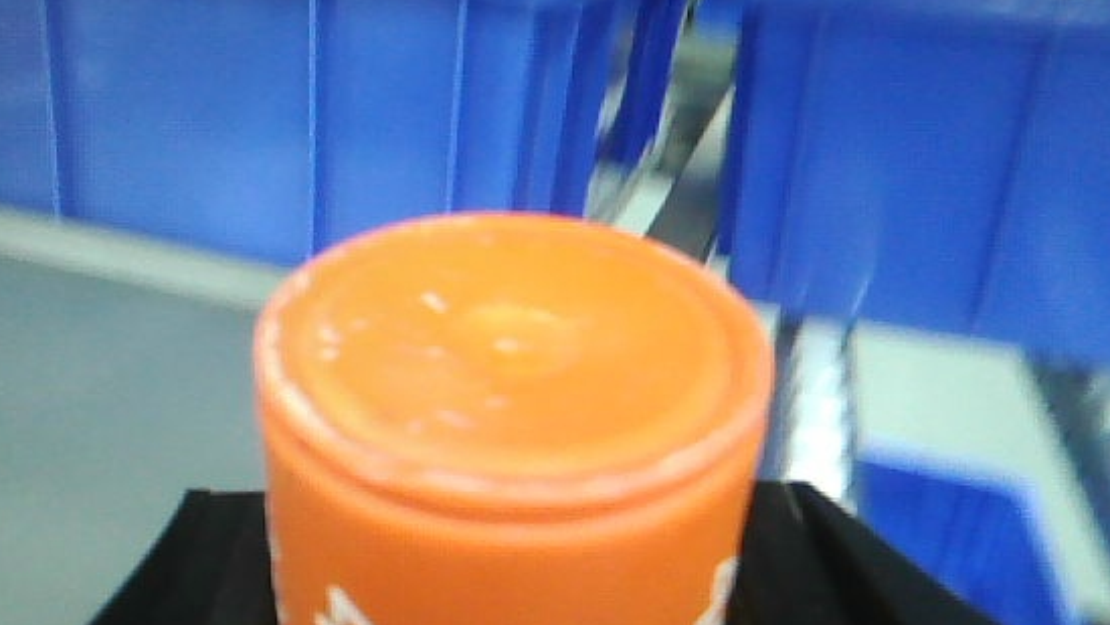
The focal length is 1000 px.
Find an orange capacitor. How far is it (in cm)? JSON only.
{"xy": [510, 356], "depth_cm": 8.4}
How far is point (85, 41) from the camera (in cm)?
45.4
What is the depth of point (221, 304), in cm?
45.2
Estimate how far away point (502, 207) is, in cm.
43.4
